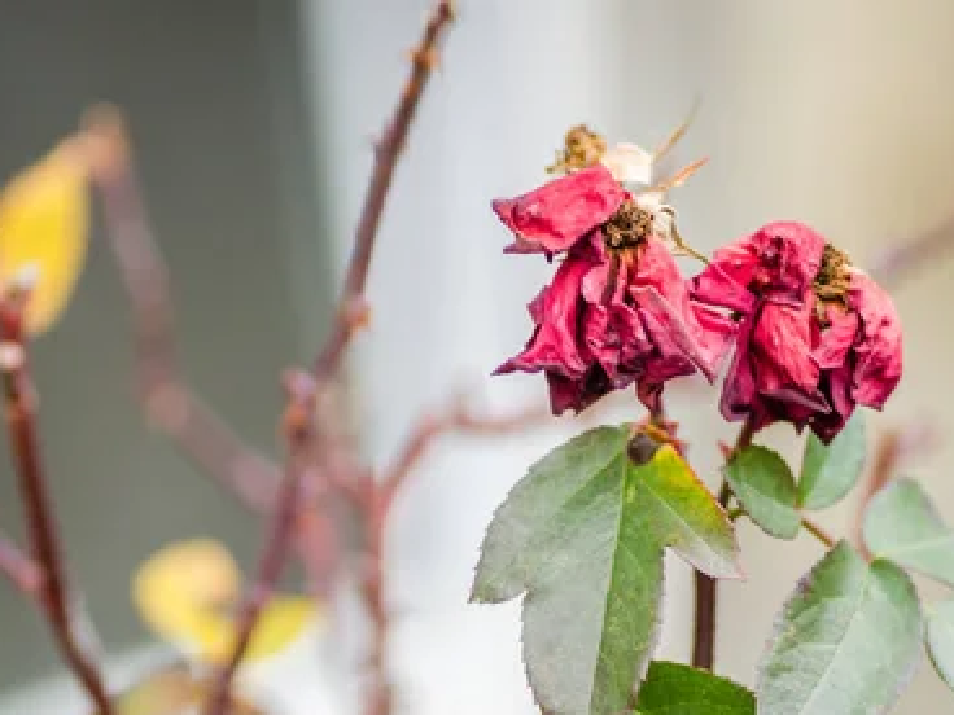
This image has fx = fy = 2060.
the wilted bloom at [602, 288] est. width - 3.9 centimeters.
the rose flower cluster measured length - 6.2 centimeters.
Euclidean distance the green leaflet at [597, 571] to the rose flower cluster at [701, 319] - 3.9 centimeters.
